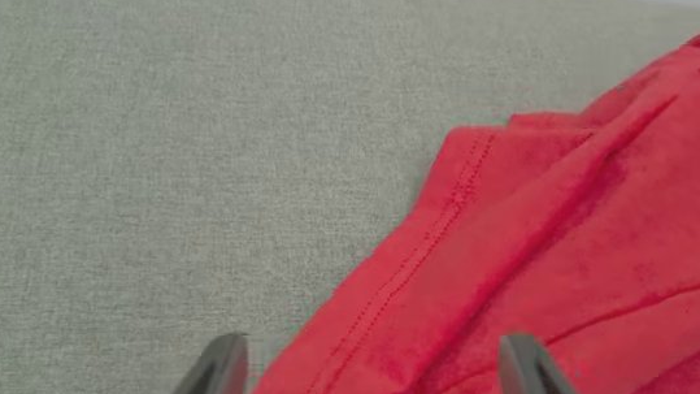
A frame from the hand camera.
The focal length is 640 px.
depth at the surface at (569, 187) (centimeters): 21.3
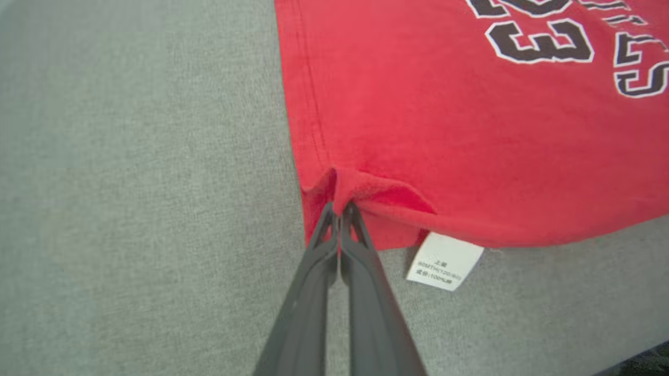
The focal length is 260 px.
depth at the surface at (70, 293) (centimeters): 12.3
